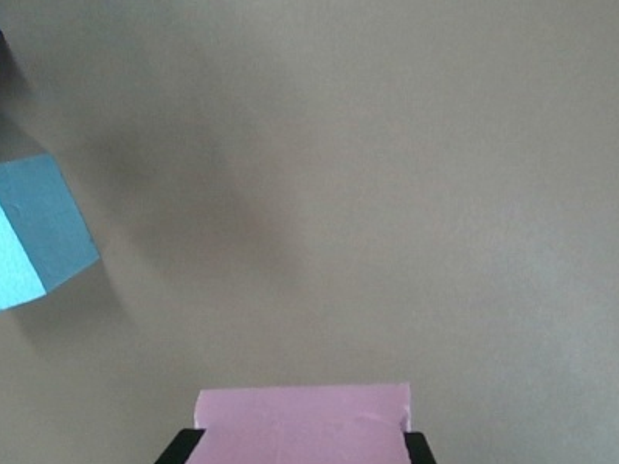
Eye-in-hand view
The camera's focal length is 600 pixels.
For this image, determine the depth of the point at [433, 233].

~311 millimetres

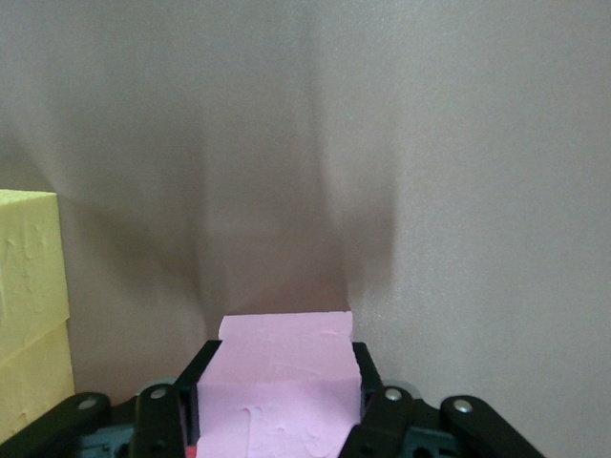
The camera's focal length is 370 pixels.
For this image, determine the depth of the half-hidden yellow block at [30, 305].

~154 millimetres

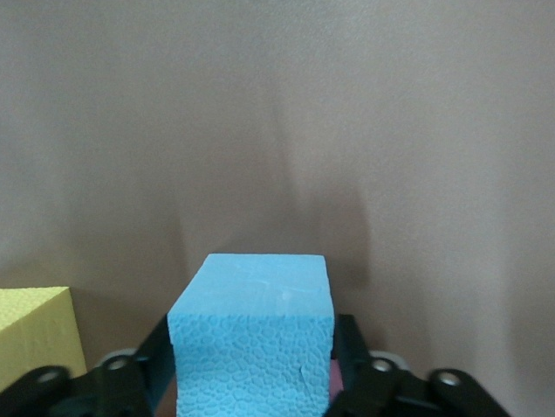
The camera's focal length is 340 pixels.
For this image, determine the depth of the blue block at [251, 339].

~114 millimetres

